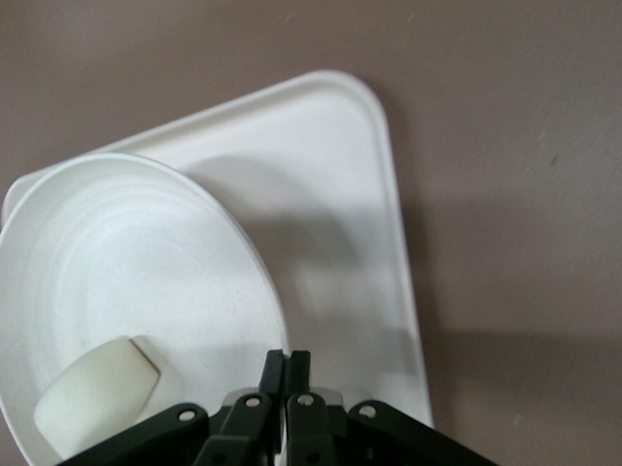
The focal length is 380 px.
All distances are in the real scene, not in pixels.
- point (492, 41) ↔ point (431, 323) distance: 12 cm.
- farther from viewpoint point (554, 16) vs point (141, 293): Point (141, 293).
- viewer distance to point (492, 41): 15 cm.
- point (87, 343) vs point (431, 323) farther: Point (87, 343).
- camera range to point (356, 362): 18 cm.
- point (110, 378) depth (from camera): 19 cm.
